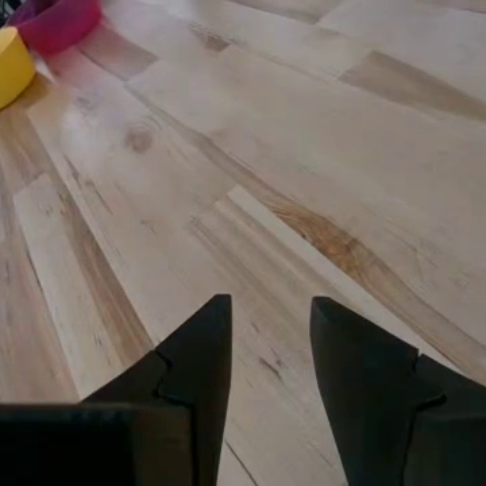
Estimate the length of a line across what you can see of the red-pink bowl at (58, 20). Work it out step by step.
Real size ≈ 9.4 cm
Edge pixels: (15, 28), (95, 28)
Size in the image = 95 − 15 = 80 px
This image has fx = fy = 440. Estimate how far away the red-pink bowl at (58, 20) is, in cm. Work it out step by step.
Distance from the camera = focal length × real size / size in the image = 440 × 9.4 / 80 = 51.7 cm
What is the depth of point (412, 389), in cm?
6.3
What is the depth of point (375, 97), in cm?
26.4
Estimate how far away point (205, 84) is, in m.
0.35
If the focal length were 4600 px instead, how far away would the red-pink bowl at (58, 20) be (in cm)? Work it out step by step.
Distance from the camera = focal length × real size / size in the image = 4600 × 9.4 / 80 = 540.5 cm
